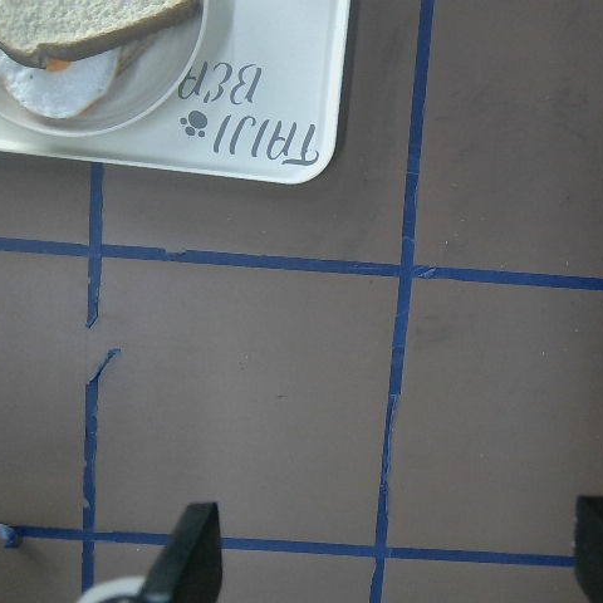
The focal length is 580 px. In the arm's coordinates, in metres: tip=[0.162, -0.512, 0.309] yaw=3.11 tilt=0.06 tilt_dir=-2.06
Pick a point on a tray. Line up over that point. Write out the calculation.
Tray: pixel (251, 113)
Where the gripper would land: (357, 349)
Gap right in the image: about -0.078 m
Gap up in the image: about 0.186 m
Image right, in the arm's axes = (cos(yaw), sin(yaw)) = (cos(3.11), sin(3.11)) = (-1.000, 0.032)
Image up, in the arm's axes = (-sin(yaw), cos(yaw)) = (-0.032, -1.000)
Move = gap right * image right + gap up * image up = -0.078 * (-1.000, 0.032) + 0.186 * (-0.032, -1.000) = (0.072, -0.188) m
Goal = tip + move = (0.162, -0.512) + (0.072, -0.188) = (0.234, -0.700) m
Distance to move = sqrt(0.072^2 + (-0.188)^2) = 0.201 m
Lined up already (within 0.02 m)? 0.201 >= 0.02, so no
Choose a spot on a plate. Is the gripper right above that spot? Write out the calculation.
Plate: pixel (137, 93)
Where the gripper would land: (357, 349)
Gap right in the image: about -0.164 m
Gap up in the image: about 0.202 m
Image right, in the arm's axes = (cos(yaw), sin(yaw)) = (cos(3.11), sin(3.11)) = (-1.000, 0.032)
Image up, in the arm's axes = (-sin(yaw), cos(yaw)) = (-0.032, -1.000)
Move = gap right * image right + gap up * image up = -0.164 * (-1.000, 0.032) + 0.202 * (-0.032, -1.000) = (0.158, -0.207) m
Goal = tip + move = (0.162, -0.512) + (0.158, -0.207) = (0.320, -0.719) m
Distance to move = sqrt(0.158^2 + (-0.207)^2) = 0.260 m
Lined up (within 0.02 m)? 0.260 >= 0.02, so no
